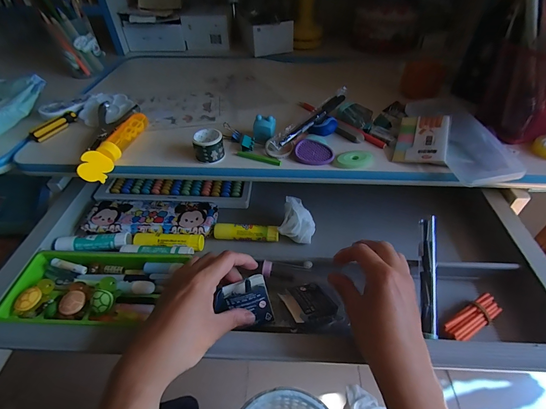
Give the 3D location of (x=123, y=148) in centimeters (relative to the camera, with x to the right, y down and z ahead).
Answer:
(-19.7, -7.4, 38.6)

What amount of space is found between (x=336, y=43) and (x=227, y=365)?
2.827ft

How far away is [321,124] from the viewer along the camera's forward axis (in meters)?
0.392

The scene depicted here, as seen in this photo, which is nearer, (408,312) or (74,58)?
(408,312)

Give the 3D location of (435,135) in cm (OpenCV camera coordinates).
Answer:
(20.1, -8.5, 36.2)

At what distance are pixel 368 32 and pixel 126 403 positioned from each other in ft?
2.345

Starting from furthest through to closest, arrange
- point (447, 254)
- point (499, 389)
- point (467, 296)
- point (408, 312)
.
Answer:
point (499, 389) > point (447, 254) > point (467, 296) > point (408, 312)

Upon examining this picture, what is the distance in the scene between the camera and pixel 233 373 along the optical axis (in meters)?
0.770

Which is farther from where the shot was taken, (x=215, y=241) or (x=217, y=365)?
(x=217, y=365)

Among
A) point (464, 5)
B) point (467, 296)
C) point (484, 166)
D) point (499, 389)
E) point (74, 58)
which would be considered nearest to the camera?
point (484, 166)

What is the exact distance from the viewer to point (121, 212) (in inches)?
17.79

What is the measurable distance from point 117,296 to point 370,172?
334 mm

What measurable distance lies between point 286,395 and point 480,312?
398 millimetres

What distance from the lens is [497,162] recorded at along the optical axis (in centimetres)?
33.1

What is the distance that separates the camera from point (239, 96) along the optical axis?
50.4cm

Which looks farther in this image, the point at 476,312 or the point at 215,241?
the point at 215,241

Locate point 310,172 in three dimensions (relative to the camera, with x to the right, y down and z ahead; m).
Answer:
(0.046, -0.041, 0.365)

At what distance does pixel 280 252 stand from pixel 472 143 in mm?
279

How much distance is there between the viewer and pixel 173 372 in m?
0.244

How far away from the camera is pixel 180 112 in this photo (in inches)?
18.33

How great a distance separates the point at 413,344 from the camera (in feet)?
0.785

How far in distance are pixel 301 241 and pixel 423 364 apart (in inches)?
8.40

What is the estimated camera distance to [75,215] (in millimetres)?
447
